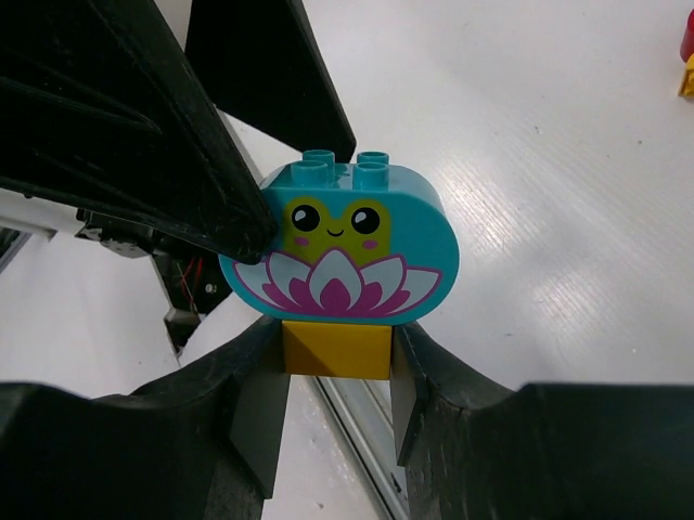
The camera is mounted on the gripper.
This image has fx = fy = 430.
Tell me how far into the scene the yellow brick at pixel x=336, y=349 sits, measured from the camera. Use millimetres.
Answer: 125 mm.
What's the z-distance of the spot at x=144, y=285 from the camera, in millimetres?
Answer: 565 mm.
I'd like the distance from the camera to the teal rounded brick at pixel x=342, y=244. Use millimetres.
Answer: 106 mm.
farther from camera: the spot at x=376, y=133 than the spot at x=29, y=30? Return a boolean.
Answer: True
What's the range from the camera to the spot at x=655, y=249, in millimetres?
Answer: 303 mm.
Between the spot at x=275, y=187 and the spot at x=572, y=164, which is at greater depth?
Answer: The spot at x=572, y=164.
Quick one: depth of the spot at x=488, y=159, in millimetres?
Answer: 379 mm.
